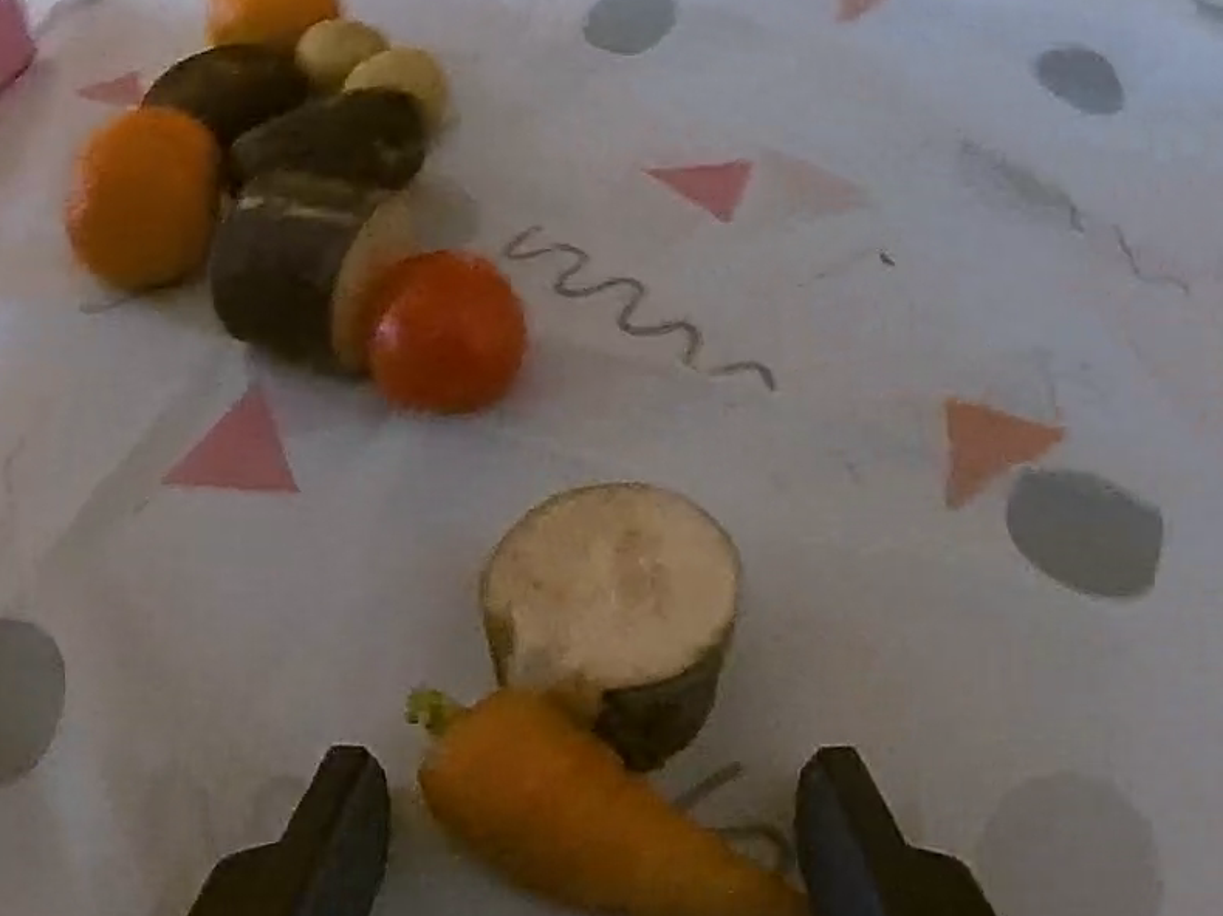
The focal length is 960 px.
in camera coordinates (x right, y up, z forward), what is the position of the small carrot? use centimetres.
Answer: [-0.8, -3.1, 10.6]
